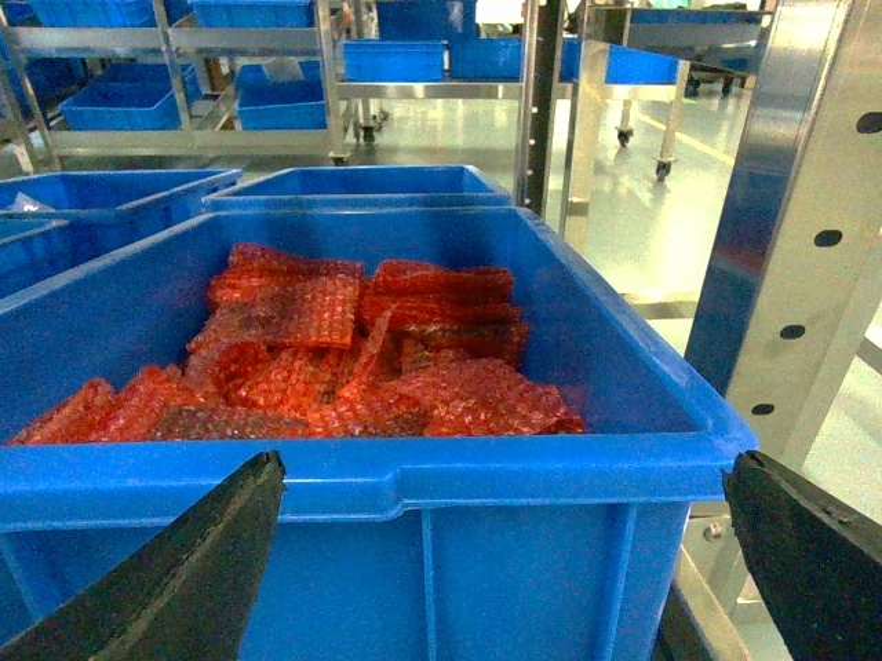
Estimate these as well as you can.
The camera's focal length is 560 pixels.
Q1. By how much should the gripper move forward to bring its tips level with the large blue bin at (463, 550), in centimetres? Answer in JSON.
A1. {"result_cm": 5.1}

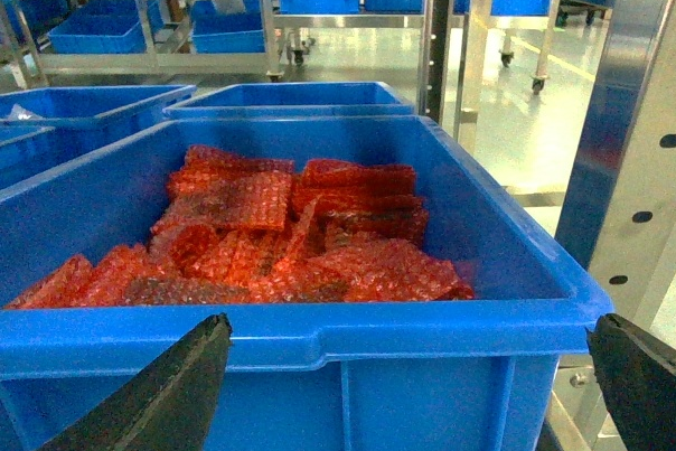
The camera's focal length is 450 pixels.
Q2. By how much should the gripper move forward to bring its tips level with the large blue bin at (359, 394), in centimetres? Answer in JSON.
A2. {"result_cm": 5.0}

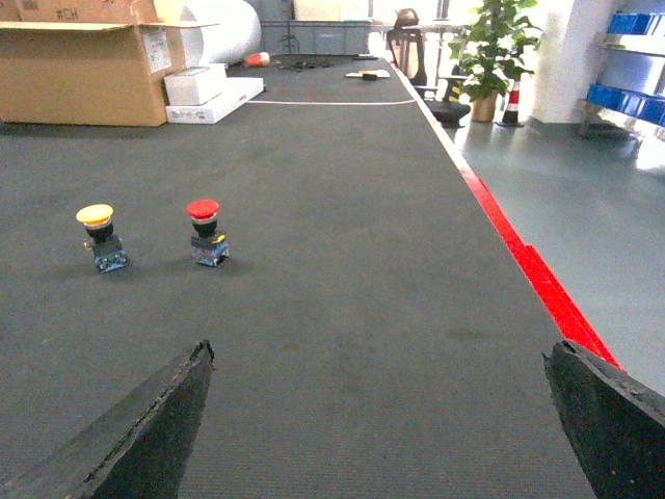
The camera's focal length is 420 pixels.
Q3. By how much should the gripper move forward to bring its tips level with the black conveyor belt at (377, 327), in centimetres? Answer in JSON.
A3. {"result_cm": 26.8}

